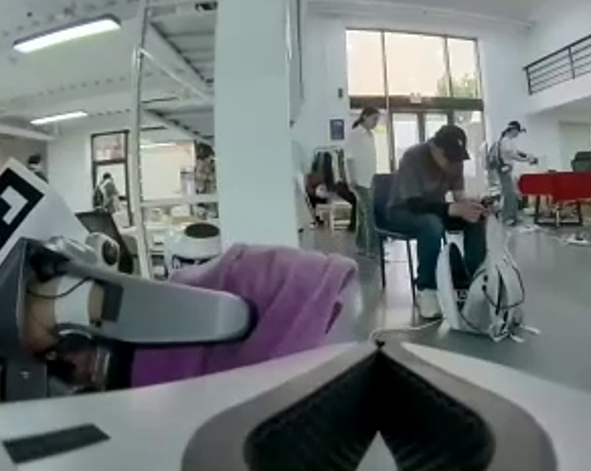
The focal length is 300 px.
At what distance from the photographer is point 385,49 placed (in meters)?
6.131

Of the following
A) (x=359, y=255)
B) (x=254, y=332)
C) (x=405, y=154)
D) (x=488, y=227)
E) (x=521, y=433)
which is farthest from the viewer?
(x=359, y=255)

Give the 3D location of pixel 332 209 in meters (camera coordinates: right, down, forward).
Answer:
(0.689, -0.491, 5.764)

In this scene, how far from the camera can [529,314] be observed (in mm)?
1298

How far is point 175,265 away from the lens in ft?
5.107

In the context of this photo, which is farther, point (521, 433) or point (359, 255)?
point (359, 255)

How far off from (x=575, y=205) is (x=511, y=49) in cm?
537.5

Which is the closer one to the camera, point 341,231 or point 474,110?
point 341,231

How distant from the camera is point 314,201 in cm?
625.6

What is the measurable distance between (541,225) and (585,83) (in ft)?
13.305

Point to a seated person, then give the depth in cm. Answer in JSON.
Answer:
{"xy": [432, 215], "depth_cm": 151.6}

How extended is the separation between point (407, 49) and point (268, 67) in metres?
6.874

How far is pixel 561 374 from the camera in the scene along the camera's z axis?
81.7 centimetres

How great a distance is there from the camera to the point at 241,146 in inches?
40.72

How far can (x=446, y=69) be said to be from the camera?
19.765ft

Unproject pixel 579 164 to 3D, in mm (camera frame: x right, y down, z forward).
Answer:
(5494, -1295, 4202)

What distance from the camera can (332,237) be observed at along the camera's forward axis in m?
4.483

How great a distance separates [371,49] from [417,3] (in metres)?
1.571
